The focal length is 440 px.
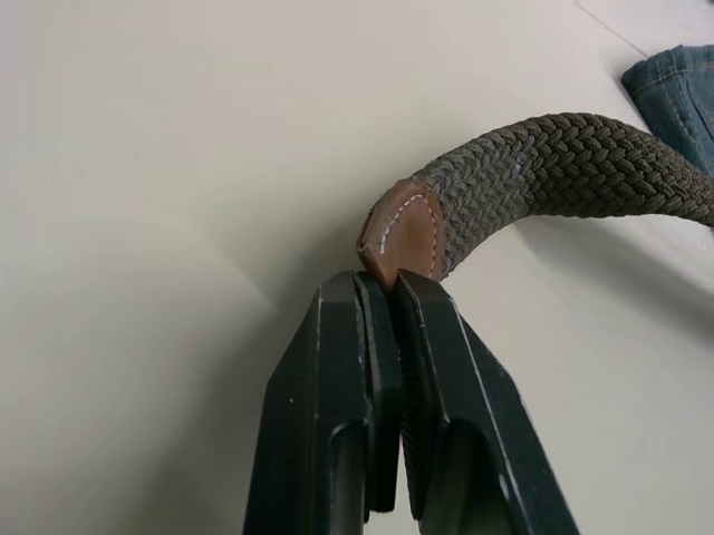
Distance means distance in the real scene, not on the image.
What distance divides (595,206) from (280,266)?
0.107 metres

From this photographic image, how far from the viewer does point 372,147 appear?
135 millimetres

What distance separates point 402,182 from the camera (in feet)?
0.327

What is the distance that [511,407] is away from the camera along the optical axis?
0.202ft

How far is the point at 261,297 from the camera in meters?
0.099

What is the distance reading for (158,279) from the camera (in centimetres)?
9.0

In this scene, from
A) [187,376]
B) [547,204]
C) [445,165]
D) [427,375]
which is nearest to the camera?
[427,375]

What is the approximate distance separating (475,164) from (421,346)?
0.074 metres

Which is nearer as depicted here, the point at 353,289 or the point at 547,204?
the point at 353,289

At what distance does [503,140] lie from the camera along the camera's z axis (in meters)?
0.132

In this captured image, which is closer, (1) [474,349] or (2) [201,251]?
(1) [474,349]

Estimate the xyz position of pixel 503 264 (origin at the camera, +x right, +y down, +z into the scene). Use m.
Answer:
(0.050, -0.001, 0.146)

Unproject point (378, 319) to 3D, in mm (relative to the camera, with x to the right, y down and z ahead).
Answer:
(4, 9, 74)

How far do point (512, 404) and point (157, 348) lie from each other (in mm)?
65

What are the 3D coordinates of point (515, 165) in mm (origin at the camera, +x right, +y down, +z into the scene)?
(50, -31, 134)

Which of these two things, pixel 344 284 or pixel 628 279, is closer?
pixel 344 284

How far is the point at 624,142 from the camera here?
0.451ft

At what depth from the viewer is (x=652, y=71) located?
10.19 inches

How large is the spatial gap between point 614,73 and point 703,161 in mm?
77

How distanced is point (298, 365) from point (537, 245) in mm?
120

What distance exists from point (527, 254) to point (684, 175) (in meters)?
0.056

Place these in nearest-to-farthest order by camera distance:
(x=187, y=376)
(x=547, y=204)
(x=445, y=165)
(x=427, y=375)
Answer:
(x=427, y=375) < (x=187, y=376) < (x=445, y=165) < (x=547, y=204)

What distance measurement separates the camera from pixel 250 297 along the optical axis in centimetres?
9.8
